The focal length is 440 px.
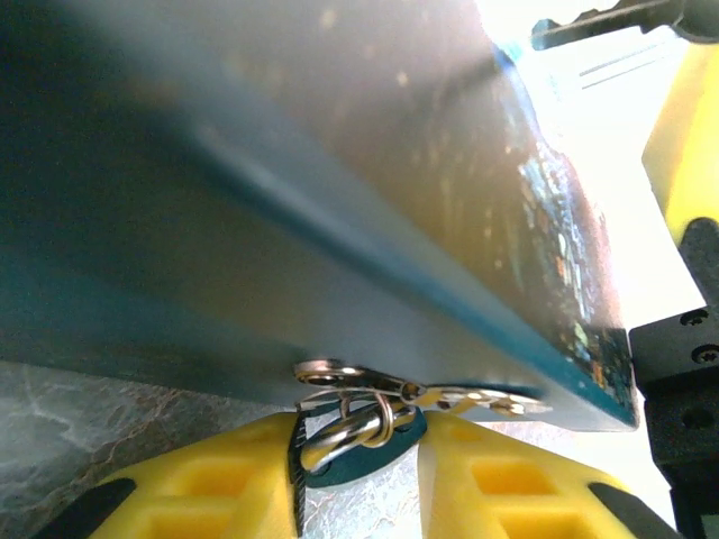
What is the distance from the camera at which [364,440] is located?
0.268 ft

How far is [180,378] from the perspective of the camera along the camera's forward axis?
81 mm

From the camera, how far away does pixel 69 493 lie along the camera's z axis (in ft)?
0.234

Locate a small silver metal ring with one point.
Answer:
[337, 374]

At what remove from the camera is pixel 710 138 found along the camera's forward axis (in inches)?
2.45

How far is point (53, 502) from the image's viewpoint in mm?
69

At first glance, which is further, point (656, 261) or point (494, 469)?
point (656, 261)

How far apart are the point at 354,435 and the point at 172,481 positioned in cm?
3.1

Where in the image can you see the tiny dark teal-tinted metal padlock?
[398, 436]

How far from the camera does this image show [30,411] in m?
0.069

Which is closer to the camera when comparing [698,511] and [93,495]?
[93,495]

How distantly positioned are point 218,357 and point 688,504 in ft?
0.356

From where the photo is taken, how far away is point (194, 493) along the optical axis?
6.9 centimetres

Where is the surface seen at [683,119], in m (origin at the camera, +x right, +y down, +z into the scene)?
(0.050, -0.023, 0.067)

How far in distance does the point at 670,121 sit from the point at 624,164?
24.39 inches

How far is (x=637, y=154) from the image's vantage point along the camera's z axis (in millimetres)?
588

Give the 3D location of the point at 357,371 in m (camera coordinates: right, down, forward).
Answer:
(0.001, 0.016, 0.071)

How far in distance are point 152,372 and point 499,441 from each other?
61 millimetres

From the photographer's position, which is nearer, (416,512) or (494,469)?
(494,469)
